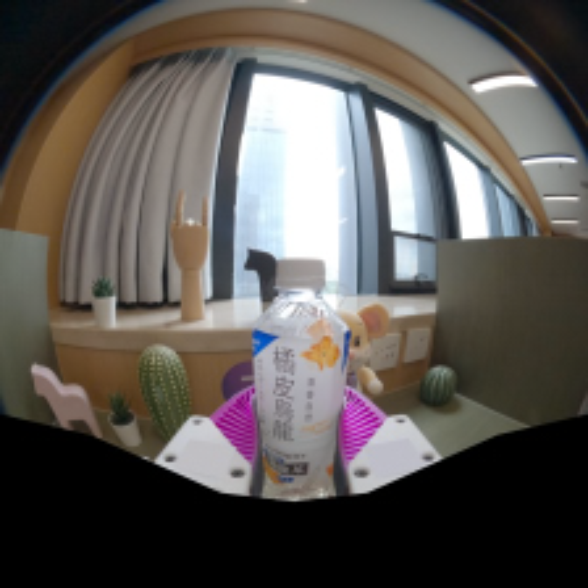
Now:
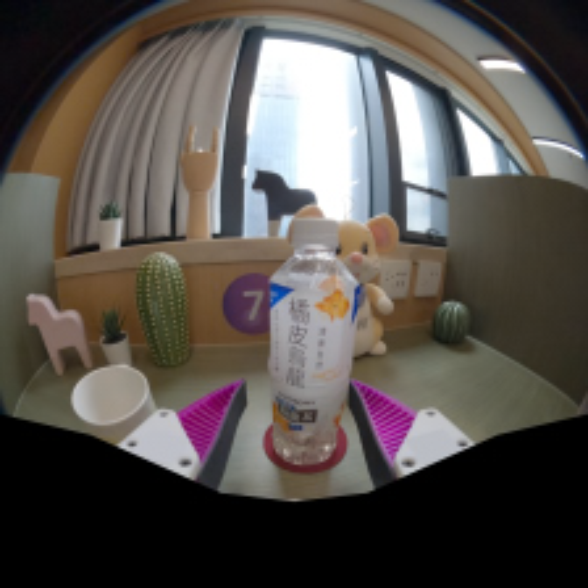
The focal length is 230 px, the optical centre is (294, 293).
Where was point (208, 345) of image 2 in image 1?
hidden
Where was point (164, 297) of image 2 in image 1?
[167, 388]
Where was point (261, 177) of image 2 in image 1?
[253, 256]
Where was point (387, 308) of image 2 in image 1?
[377, 389]
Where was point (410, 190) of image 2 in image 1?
[399, 238]
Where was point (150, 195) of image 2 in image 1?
[141, 257]
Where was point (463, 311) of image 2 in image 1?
[450, 374]
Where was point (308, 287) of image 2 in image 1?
moved
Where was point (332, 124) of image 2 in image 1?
[321, 173]
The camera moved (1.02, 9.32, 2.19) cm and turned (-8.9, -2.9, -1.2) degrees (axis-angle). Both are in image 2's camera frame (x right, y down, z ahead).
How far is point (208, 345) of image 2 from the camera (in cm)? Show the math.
In image 1: hidden, so can't triangulate
Depth by eye ~ 42.0 cm
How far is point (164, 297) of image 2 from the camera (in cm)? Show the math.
In image 1: (167, 388)
Lens distortion: too large to triangulate
Depth by eye ~ 30.0 cm
